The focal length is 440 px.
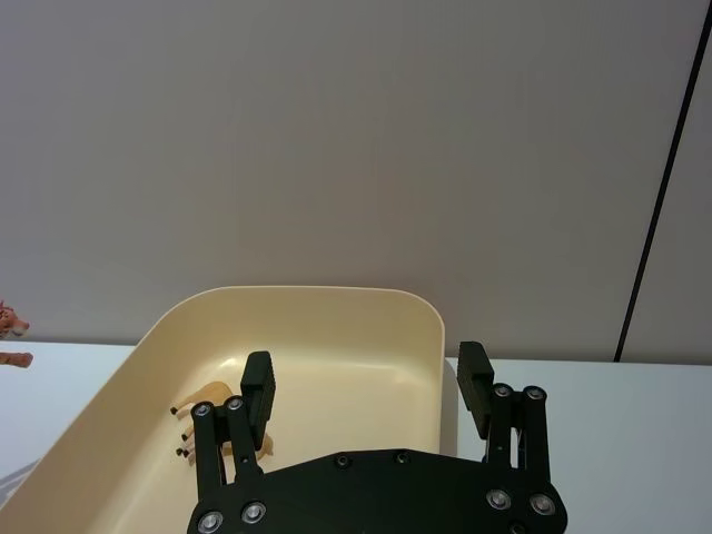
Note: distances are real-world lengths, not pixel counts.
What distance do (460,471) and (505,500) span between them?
0.012 metres

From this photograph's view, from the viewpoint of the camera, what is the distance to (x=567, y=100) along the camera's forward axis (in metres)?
0.267

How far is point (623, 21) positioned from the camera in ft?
0.781

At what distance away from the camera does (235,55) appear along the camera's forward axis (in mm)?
286

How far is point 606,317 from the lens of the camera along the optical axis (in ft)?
1.175

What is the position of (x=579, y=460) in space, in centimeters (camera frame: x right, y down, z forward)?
(16.1, 14.1, 31.5)

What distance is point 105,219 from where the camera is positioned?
1.292 ft

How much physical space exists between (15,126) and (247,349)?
0.271 metres

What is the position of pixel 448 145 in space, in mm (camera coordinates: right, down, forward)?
(62, -83, 298)

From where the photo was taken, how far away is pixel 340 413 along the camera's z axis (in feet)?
1.241

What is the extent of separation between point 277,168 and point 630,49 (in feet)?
0.778

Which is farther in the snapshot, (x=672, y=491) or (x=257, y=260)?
(x=257, y=260)

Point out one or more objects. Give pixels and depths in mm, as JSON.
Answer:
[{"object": "box", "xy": [279, 322], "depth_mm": 408}]

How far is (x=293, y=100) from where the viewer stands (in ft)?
0.977

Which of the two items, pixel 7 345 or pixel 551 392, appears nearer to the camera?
pixel 551 392

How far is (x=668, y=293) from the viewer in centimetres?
33.4

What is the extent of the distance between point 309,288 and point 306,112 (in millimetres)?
151

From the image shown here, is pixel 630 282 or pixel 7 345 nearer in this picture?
pixel 630 282
